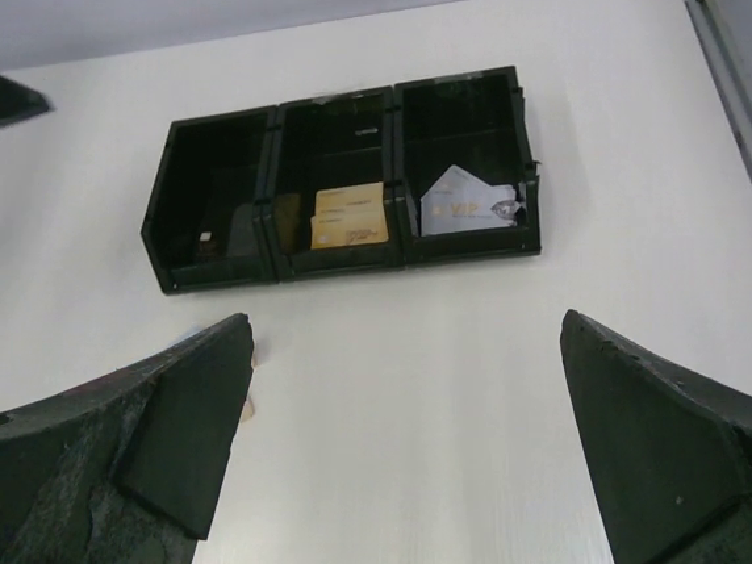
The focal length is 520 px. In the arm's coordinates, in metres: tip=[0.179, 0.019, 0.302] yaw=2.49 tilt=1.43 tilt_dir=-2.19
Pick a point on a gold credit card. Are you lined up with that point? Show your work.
Gold credit card: at (334, 229)
Spot straight below the gripper: (481, 475)
Gap right in the picture: about -0.134 m
Gap up in the picture: about 0.232 m
Picture right, in the arm's axes = (cos(yaw), sin(yaw)) = (cos(2.49), sin(2.49)) = (-0.795, 0.606)
Picture up, in the arm's axes = (-sin(yaw), cos(yaw)) = (-0.606, -0.795)
Move = gap right * picture right + gap up * picture up = -0.134 * (-0.795, 0.606) + 0.232 * (-0.606, -0.795) = (-0.034, -0.266) m
New position = tip + move = (0.179, 0.019) + (-0.034, -0.266) = (0.145, -0.247) m
Length of the move = sqrt((-0.034)^2 + (-0.266)^2) = 0.268 m
Lined up (within 0.02 m)? 0.268 >= 0.02, so no
